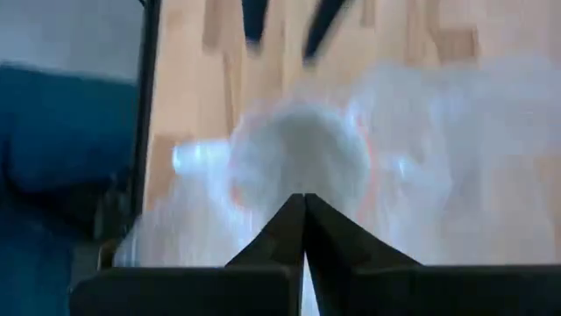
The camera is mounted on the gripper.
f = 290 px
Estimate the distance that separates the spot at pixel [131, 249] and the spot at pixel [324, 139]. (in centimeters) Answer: Approximately 20.9 cm
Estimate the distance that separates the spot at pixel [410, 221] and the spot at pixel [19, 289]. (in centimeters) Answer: Approximately 52.3 cm
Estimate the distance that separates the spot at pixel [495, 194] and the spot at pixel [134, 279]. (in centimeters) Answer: Approximately 28.6 cm
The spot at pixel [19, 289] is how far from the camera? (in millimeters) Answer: Approximately 400 mm
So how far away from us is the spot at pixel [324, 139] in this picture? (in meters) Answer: Approximately 0.267 m
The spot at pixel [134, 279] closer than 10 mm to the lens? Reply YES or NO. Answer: NO
